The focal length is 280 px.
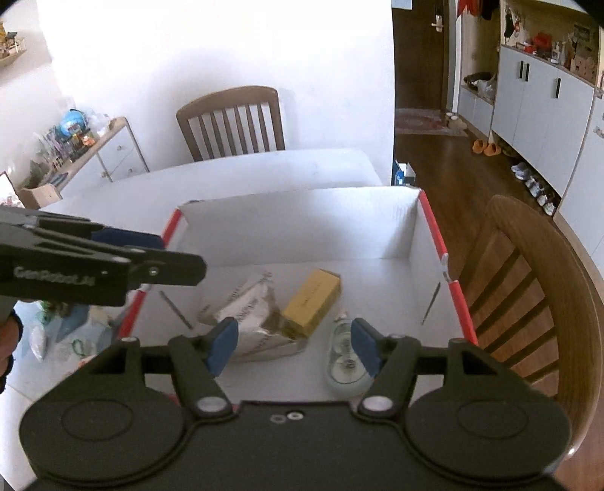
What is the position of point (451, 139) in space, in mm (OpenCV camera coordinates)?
(1397, -1067, 2087)

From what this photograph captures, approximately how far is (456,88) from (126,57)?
2.79m

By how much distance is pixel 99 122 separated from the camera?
3.241 ft

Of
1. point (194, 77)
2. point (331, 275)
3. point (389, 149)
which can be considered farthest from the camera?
point (389, 149)

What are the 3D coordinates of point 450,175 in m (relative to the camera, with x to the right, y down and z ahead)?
(1.092, -0.581, 1.716)

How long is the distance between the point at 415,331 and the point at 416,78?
2.89m

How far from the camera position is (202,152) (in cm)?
121.1

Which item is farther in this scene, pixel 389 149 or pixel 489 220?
pixel 389 149

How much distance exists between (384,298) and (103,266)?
28.8cm

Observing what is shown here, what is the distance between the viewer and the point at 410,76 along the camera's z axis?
219.9 cm

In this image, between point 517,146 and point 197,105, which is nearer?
point 197,105

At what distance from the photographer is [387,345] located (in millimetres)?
94

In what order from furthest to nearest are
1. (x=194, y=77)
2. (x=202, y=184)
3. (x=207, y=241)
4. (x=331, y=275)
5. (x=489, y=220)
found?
1. (x=194, y=77)
2. (x=202, y=184)
3. (x=489, y=220)
4. (x=207, y=241)
5. (x=331, y=275)

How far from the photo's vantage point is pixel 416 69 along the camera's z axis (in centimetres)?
213.4

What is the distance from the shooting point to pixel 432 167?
1798mm

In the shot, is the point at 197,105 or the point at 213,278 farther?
the point at 197,105

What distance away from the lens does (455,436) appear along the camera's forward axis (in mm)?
41

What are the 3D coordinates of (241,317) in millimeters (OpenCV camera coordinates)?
(-53, 58, 269)

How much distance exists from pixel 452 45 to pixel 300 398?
121.67 inches

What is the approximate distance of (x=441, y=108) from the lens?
2369 mm

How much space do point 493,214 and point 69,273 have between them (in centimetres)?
55.7

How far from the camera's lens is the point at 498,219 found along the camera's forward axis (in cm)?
40.3

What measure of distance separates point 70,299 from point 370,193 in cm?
27.4
